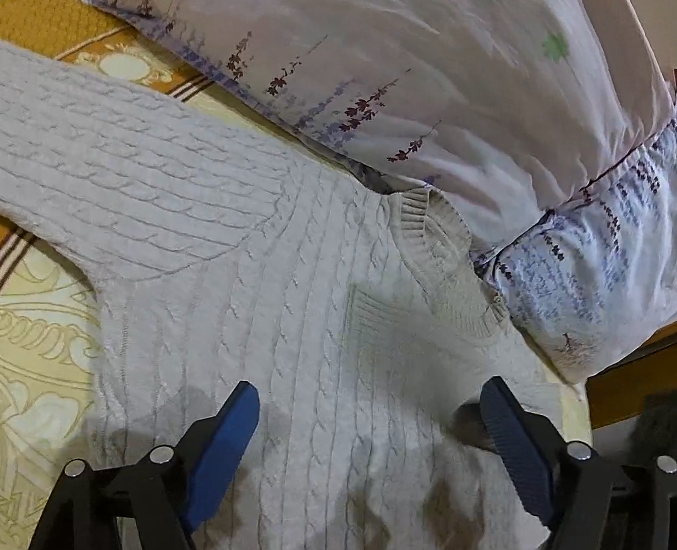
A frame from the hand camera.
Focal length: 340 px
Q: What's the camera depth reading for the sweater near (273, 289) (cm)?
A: 18.1
